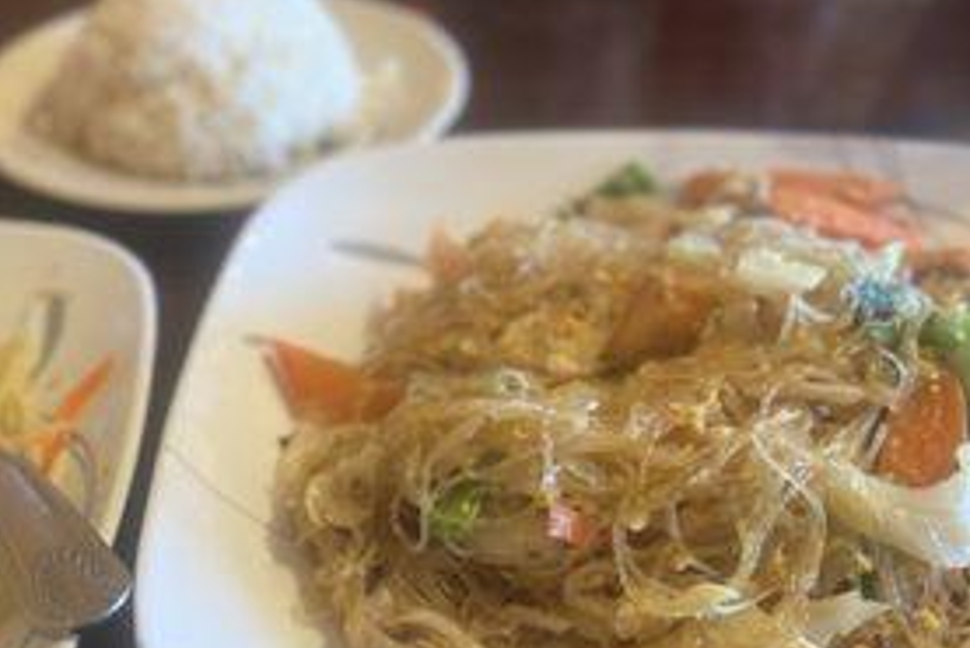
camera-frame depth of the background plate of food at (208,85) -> The depth is 25.5 in.
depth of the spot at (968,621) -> The depth is 17.2 in.
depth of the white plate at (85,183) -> The depth is 25.1 in.
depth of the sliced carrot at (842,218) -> The depth is 21.0 in.
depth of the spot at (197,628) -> The depth is 17.2 in.
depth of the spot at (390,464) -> The depth is 18.8 in.
